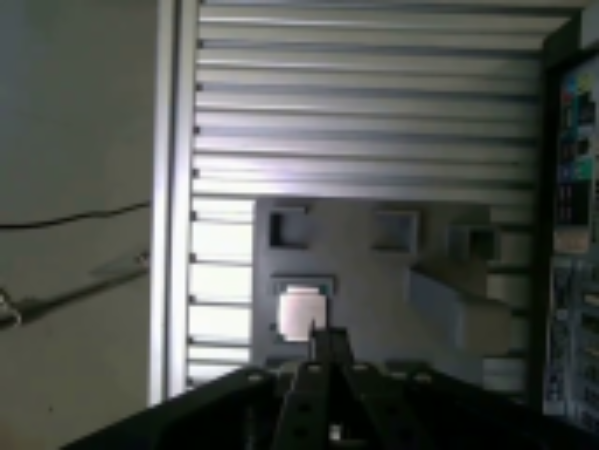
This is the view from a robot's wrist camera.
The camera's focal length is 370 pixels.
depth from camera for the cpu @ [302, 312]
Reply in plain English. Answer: It's 12.9 inches away.
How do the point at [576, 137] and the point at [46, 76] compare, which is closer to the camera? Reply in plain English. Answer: The point at [576, 137], it seems.
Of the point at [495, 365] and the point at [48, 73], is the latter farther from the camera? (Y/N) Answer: Y
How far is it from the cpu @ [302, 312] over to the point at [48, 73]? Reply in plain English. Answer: It comes to 51.4 inches.
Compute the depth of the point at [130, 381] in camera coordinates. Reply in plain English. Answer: I'd estimate 47.5 inches.
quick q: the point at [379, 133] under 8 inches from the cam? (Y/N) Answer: N
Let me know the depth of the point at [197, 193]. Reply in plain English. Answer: 13.8 inches.
